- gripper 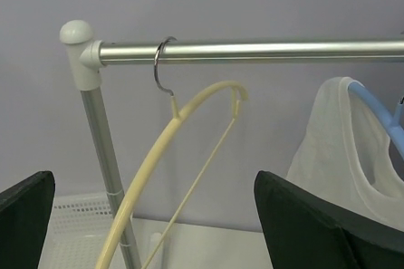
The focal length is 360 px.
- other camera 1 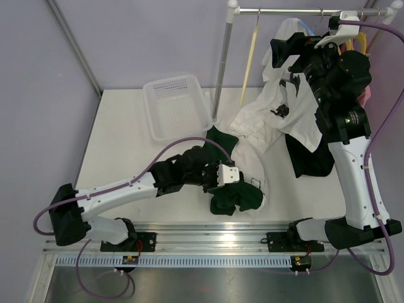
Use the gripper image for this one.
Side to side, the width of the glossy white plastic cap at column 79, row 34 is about 2.8 cm.
